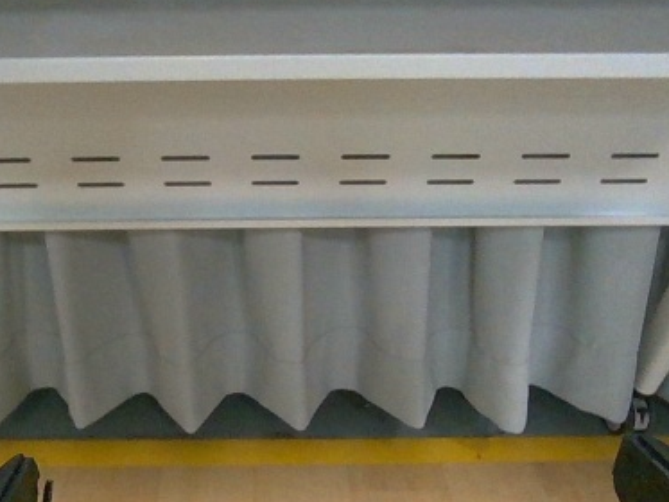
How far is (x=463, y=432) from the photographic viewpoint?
0.965m

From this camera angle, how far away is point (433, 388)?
89.5cm

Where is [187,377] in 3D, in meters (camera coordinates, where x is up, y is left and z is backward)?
(-0.152, 0.177, -0.840)

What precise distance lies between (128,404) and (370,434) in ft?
1.088

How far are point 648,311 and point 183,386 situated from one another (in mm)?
560

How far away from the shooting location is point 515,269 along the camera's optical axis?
31.14 inches

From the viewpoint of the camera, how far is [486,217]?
750 mm

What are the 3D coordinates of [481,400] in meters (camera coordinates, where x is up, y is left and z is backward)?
(-0.183, -0.177, -0.888)

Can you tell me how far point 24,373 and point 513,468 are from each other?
624 millimetres

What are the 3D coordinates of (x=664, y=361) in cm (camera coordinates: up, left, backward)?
(-13.3, -39.0, -89.6)

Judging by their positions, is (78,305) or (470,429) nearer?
(78,305)

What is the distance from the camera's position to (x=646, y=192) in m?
0.772

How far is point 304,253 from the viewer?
81.2 centimetres

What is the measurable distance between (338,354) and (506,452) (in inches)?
10.42

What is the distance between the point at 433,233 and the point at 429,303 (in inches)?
3.68

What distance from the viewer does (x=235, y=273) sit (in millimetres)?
844

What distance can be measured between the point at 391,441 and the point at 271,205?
0.382 m

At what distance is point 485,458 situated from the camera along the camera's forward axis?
3.023 ft

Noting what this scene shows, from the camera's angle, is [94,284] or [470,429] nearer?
[94,284]

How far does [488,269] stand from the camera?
32.16 inches

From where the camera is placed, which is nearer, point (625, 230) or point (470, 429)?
point (625, 230)
